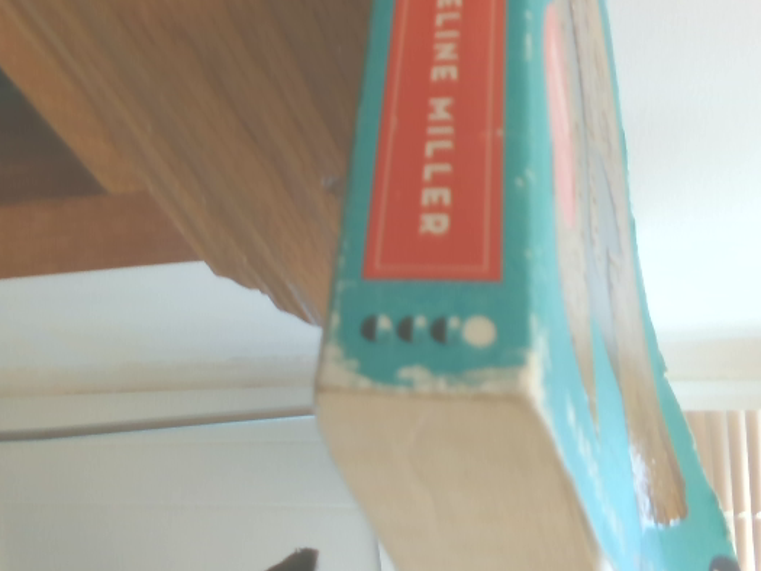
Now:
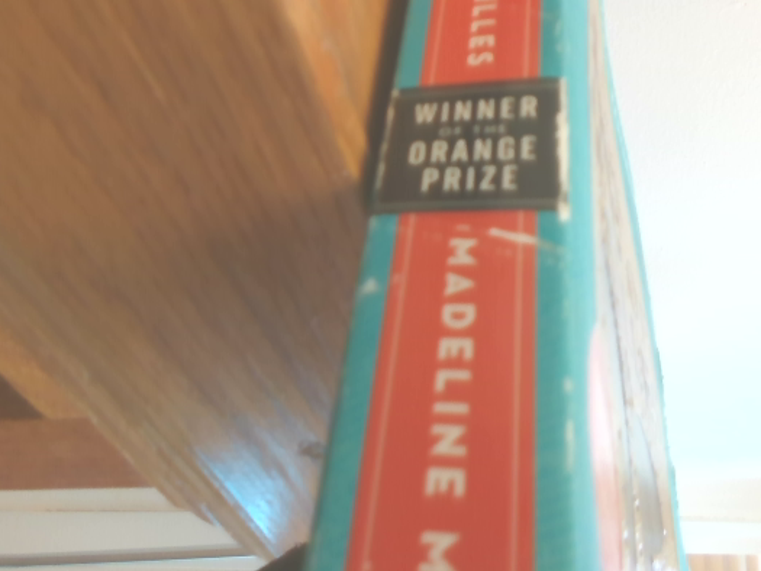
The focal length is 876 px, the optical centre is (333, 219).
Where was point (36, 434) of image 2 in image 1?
[99, 211]
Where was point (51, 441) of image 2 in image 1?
[111, 217]
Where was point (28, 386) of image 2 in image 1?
[94, 160]
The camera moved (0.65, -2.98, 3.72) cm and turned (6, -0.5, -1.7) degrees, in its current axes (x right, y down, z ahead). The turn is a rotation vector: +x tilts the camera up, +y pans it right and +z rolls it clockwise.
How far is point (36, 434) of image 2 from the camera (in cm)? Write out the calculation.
In image 1: (99, 211)
Lens distortion: small
Corrected for the turn = (99, 211) rotated by (-6, 0.5, 1.7) degrees = (105, 296)
Shift in y = 296 - 434 = -138 px
Pixels from centre = 296 - 219 = 77 px
Depth = (focal length * move down - pixels from centre * move ahead) / shift = (876 * (-2.98) - 77 * 3.72) / (-138) = (-2610.48 - 286.44) / (-138) = -2896.92 / (-138) = 21.0 cm
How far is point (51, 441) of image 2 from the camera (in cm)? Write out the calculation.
In image 1: (111, 217)
Lens distortion: small
Corrected for the turn = (111, 217) rotated by (-6, 0.5, 1.7) degrees = (117, 302)
Shift in y = 302 - 441 = -139 px
Pixels from centre = 302 - 219 = 83 px
Depth = (focal length * move down - pixels from centre * move ahead) / shift = (876 * (-2.98) - 83 * 3.72) / (-139) = (-2610.48 - 308.76) / (-139) = -2919.24 / (-139) = 21.0 cm
